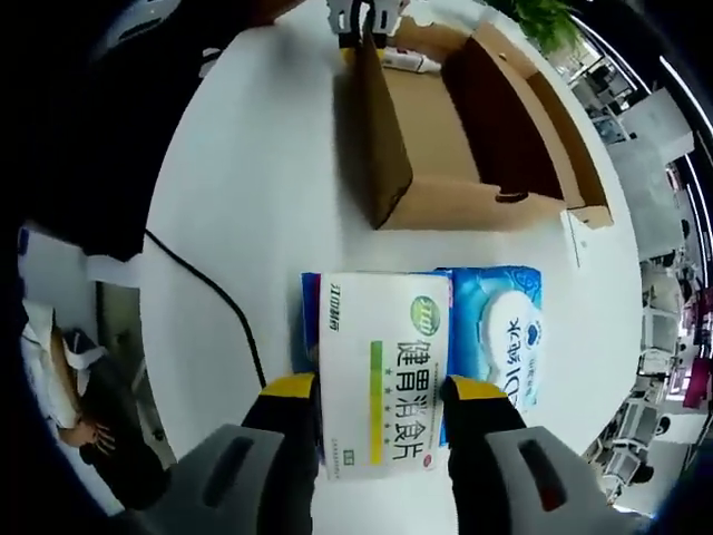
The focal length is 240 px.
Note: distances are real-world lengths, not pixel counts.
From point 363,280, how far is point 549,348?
28.6 cm

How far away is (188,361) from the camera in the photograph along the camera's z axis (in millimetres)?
150

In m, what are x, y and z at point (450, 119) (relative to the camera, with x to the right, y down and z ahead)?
(0.100, -0.195, 0.245)

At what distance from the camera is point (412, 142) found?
0.742 feet

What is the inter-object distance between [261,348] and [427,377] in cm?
13.5

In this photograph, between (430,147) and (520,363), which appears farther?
(430,147)

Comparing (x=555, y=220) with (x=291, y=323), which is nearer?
(x=291, y=323)

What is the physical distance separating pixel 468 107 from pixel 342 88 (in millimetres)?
165

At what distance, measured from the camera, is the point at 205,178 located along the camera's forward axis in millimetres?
175

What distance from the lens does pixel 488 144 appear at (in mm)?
224

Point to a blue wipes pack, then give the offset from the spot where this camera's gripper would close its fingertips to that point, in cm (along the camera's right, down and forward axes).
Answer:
[507,340], offset (8.4, -0.6, 1.4)

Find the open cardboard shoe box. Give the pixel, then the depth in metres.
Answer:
(446, 134), 0.238 metres

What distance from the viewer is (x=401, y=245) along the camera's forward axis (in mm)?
206

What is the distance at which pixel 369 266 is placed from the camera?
0.197 meters

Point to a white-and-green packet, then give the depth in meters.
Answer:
(384, 368), 0.096 meters

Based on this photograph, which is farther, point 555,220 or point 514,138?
point 555,220

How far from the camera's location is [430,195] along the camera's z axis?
5.34 inches

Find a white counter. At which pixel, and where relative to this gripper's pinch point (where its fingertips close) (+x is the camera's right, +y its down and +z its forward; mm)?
(245, 201), offset (-125, -118, 54)

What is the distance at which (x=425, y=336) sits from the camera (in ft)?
0.340

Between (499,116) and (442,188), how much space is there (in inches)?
7.08

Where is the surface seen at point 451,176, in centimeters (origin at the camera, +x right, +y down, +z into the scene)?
(8.4, -10.1, 22.8)
